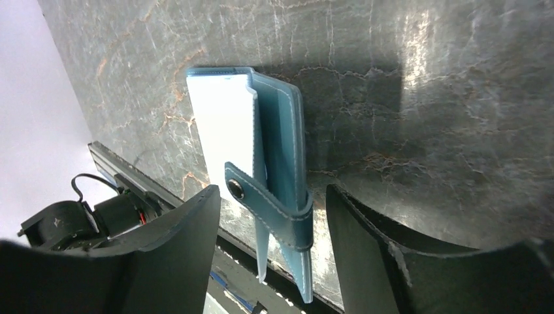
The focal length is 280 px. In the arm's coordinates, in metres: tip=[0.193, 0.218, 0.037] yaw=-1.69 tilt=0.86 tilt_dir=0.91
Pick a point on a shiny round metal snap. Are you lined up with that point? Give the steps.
Shiny round metal snap: pixel (233, 186)
Going straight down, the gripper lands at: (310, 169)
Error right in the image: about 0.004 m
Error up in the image: about 0.017 m, after correcting for the viewing angle (in raw pixels, the point is below the landing spot)
Image right, in the arm's axes = (cos(yaw), sin(yaw)) = (cos(-1.69), sin(-1.69)) = (-0.119, -0.993)
Image up, in the arm's axes = (-sin(yaw), cos(yaw)) = (0.993, -0.119)
Move = error right * image right + error up * image up = 0.004 * (-0.119, -0.993) + 0.017 * (0.993, -0.119) = (0.016, -0.006) m
Target = tip + move = (0.193, 0.218) + (0.016, -0.006) = (0.209, 0.212) m
Distance to move = sqrt(0.016^2 + (-0.006)^2) = 0.017 m
Lined up (within 0.02 m)? 0.017 < 0.02, so yes
